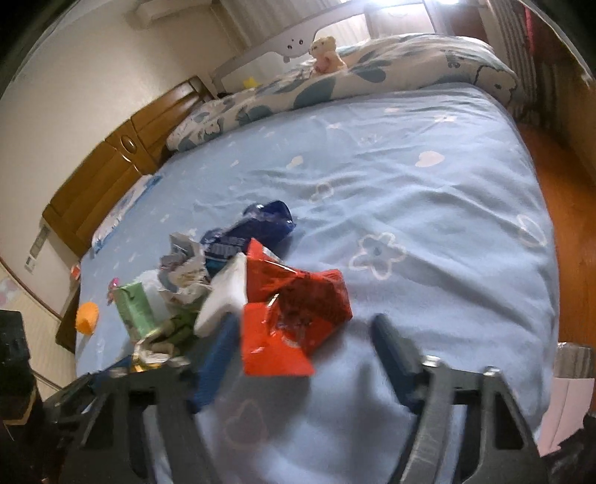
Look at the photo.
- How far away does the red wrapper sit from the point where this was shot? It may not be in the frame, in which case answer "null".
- 12.3 cm.
